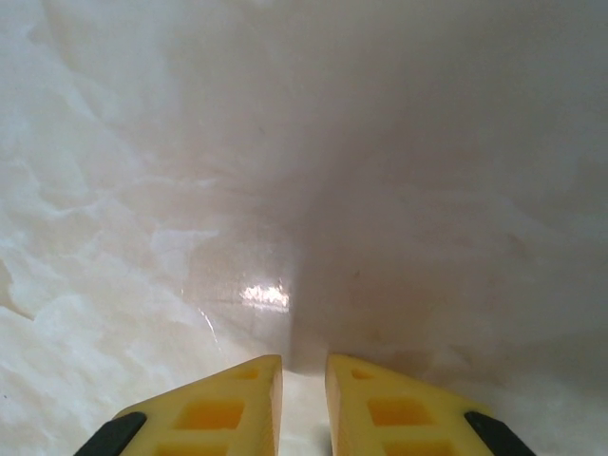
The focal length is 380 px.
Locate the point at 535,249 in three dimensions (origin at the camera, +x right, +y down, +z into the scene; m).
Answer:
(0.041, 0.003, 0.065)

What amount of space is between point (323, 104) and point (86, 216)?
75mm

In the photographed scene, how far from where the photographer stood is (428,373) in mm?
82

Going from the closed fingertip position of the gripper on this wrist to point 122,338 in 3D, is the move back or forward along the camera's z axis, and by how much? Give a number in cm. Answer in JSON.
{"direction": "forward", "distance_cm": 2.5}

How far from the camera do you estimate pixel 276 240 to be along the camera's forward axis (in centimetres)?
8.4

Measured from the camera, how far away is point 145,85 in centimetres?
8.2

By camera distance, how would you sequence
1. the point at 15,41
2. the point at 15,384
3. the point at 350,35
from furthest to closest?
the point at 15,384 → the point at 15,41 → the point at 350,35

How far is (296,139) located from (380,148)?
1.7 centimetres

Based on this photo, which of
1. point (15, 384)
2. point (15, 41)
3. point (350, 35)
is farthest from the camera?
point (15, 384)

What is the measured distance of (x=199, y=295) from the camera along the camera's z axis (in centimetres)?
9.9

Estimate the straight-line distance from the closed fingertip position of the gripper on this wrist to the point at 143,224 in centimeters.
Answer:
5.6

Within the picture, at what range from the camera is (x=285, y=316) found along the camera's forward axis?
0.298ft

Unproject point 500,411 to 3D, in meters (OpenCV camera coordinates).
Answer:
(0.042, 0.038, 0.079)

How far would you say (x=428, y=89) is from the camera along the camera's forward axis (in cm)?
6.2

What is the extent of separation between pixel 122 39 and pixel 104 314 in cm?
8.1

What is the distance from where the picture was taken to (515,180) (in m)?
0.062

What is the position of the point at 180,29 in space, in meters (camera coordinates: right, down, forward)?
(-0.025, -0.041, 0.074)

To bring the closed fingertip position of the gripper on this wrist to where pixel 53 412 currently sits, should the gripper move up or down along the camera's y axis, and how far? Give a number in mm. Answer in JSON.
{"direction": "down", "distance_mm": 40}

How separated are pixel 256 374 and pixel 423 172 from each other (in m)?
0.054

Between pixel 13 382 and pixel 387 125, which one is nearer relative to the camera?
pixel 387 125

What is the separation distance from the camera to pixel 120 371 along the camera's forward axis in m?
0.125

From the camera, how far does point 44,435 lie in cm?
16.4

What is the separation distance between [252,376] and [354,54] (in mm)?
67

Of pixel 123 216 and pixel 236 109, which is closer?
pixel 236 109

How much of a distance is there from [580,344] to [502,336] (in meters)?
0.013

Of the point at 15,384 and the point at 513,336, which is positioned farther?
the point at 15,384

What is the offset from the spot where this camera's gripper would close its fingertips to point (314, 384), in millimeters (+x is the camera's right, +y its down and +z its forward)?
(2, 4, 2)
